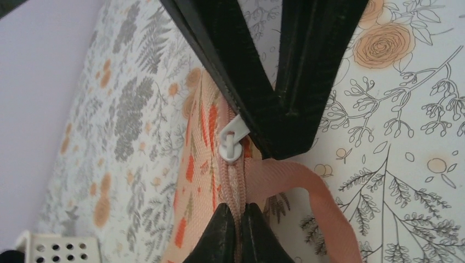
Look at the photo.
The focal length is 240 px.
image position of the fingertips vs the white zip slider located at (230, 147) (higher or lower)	lower
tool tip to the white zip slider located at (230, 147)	3 centimeters
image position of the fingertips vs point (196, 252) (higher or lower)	higher
